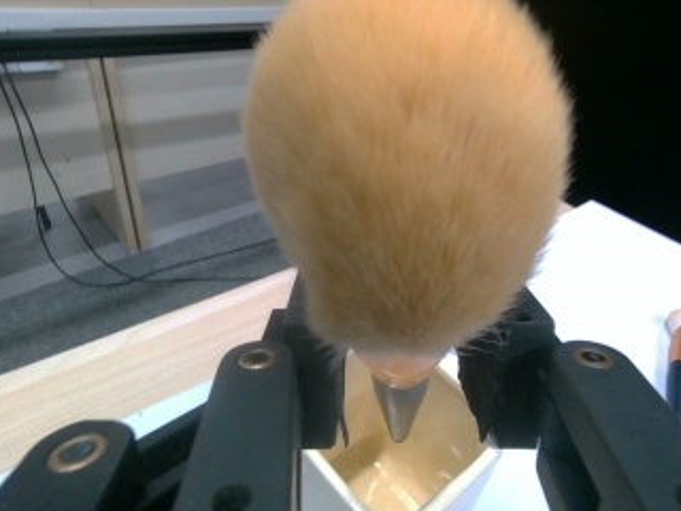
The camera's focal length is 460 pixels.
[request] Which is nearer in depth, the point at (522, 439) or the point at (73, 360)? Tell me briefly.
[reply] the point at (522, 439)
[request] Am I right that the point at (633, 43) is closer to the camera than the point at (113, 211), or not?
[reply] Yes.
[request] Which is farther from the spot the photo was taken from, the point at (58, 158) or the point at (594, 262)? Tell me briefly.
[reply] The point at (58, 158) is further away.
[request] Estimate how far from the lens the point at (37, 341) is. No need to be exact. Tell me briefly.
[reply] Approximately 1.16m.
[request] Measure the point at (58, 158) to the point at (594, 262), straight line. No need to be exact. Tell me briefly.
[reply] ~1.22m
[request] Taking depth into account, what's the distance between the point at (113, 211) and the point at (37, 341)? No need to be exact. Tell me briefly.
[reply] Estimated: 0.44m.
